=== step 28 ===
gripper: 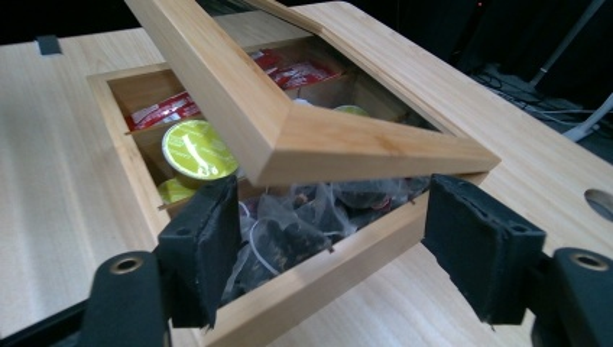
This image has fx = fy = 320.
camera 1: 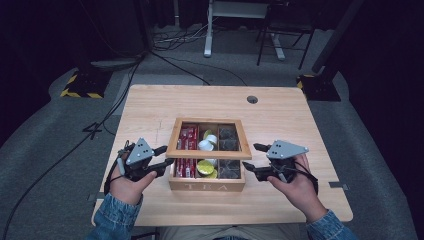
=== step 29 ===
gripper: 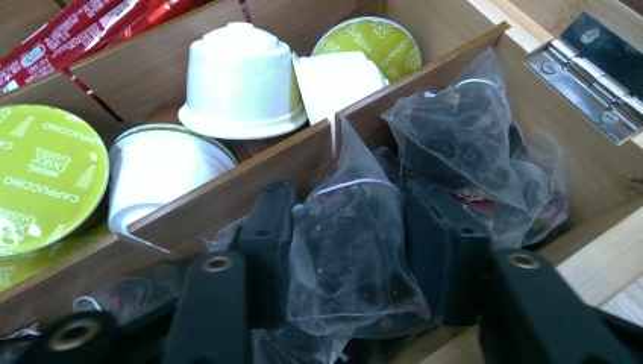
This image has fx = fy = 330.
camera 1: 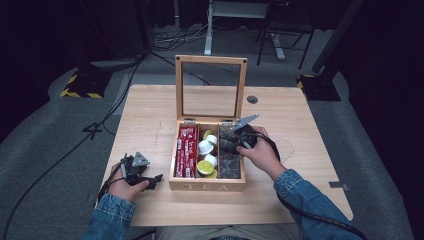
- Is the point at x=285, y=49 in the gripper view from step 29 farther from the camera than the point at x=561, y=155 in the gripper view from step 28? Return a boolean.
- False
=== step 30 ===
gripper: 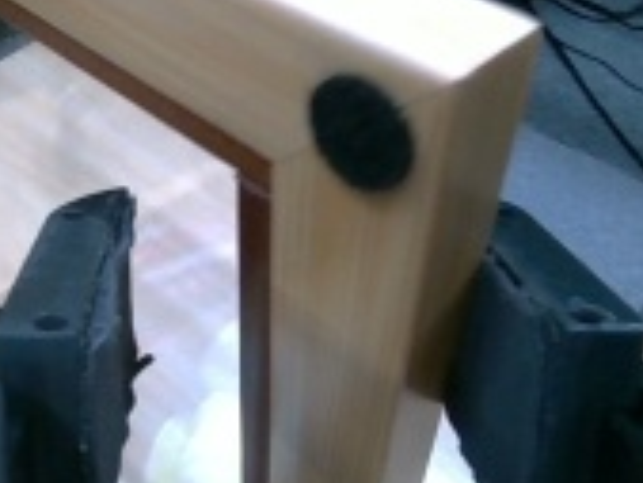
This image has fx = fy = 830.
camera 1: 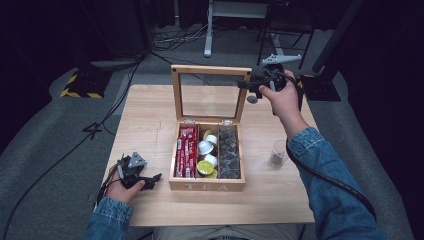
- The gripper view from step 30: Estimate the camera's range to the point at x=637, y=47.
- About 65.1 inches.
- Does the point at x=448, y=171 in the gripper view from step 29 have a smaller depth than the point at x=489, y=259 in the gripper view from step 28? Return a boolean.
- False
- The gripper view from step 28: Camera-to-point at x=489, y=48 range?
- About 66.5 inches.
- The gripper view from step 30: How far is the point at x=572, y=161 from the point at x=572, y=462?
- About 56.2 inches.
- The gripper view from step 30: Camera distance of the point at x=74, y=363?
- About 2.8 inches.
